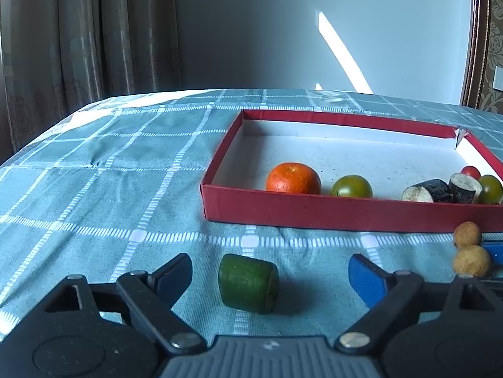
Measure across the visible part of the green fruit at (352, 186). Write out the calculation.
True span ≈ 3.0 cm
Endpoints: (333, 185), (371, 187)
Apparent span = √((371 − 333)² + (187 − 185)²) = 38 px
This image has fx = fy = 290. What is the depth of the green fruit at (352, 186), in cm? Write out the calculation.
Distance = focal length × true span / apparent span = 290 × 3.0 / 38 = 22.9 cm
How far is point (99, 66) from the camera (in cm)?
78.6
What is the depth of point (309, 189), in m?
0.220
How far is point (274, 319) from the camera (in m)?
0.153
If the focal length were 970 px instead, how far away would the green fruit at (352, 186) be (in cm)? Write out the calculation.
Distance = focal length × true span / apparent span = 970 × 3.0 / 38 = 76.6 cm
